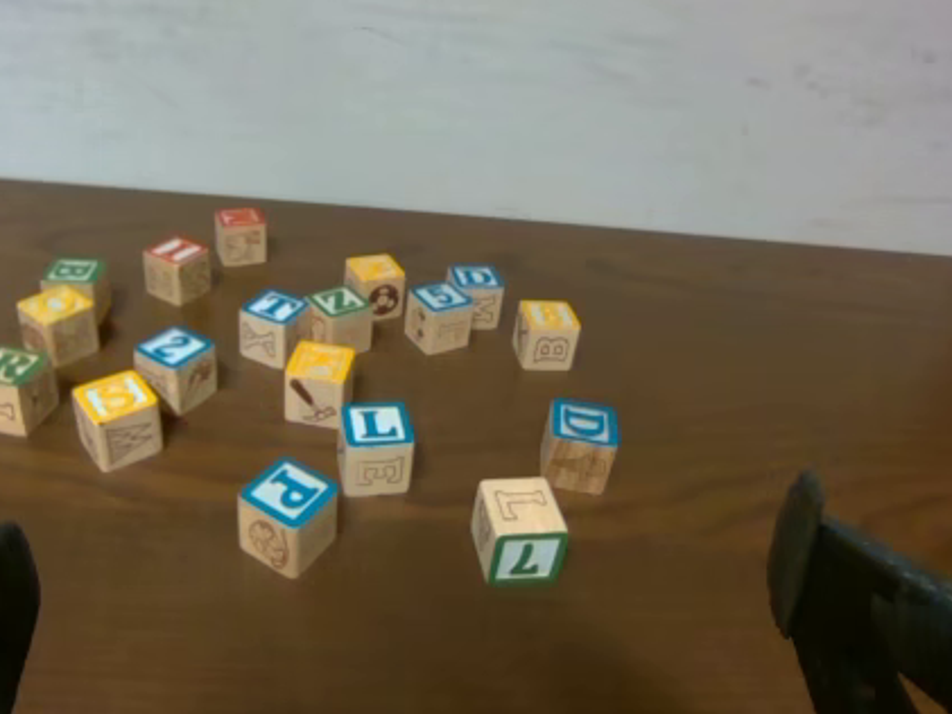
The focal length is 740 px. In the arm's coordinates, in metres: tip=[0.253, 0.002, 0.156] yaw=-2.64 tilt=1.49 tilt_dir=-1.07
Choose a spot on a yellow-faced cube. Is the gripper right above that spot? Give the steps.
Yellow-faced cube: pixel (116, 403)
Where the gripper would land: below the picture
Gap right in the picture ≈ -0.121 m
Gap up in the picture ≈ 0.203 m
Picture right, in the arm's axes = (cos(yaw), sin(yaw)) = (cos(-2.64), sin(-2.64)) = (-0.877, -0.481)
Picture up, in the arm's axes = (-sin(yaw), cos(yaw)) = (0.481, -0.877)
Move = gap right × picture right + gap up × picture up = -0.121 × (-0.877, -0.481) + 0.203 × (0.481, -0.877) = (0.204, -0.120) m
Goal = tip + move = (0.253, 0.002) + (0.204, -0.120) = (0.457, -0.118) m
Distance to move = √(0.204² + (-0.120)²) = 0.237 m
Lined up (within 0.02 m)? 0.237 ≥ 0.02, so no
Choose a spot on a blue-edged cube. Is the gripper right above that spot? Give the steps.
Blue-edged cube: pixel (175, 362)
Where the gripper would land: below the picture
Gap right in the picture ≈ -0.103 m
Gap up in the picture ≈ 0.236 m
Picture right, in the arm's axes = (cos(yaw), sin(yaw)) = (cos(-2.64), sin(-2.64)) = (-0.877, -0.481)
Picture up, in the arm's axes = (-sin(yaw), cos(yaw)) = (0.481, -0.877)
Move = gap right × picture right + gap up × picture up = -0.103 × (-0.877, -0.481) + 0.236 × (0.481, -0.877) = (0.204, -0.157) m
Goal = tip + move = (0.253, 0.002) + (0.204, -0.157) = (0.457, -0.155) m
Distance to move = √(0.204² + (-0.157)²) = 0.257 m
Lined up (within 0.02 m)? 0.257 ≥ 0.02, so no
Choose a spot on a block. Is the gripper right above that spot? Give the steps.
Block: pixel (292, 495)
Where the gripper would land: below the picture
Gap right in the picture ≈ -0.035 m
Gap up in the picture ≈ 0.151 m
Picture right, in the arm's axes = (cos(yaw), sin(yaw)) = (cos(-2.64), sin(-2.64)) = (-0.877, -0.481)
Picture up, in the arm's axes = (-sin(yaw), cos(yaw)) = (0.481, -0.877)
Move = gap right × picture right + gap up × picture up = -0.035 × (-0.877, -0.481) + 0.151 × (0.481, -0.877) = (0.103, -0.116) m
Goal = tip + move = (0.253, 0.002) + (0.103, -0.116) = (0.356, -0.114) m
Distance to move = √(0.103² + (-0.116)²) = 0.155 m
Lined up (within 0.02 m)? 0.155 ≥ 0.02, so no
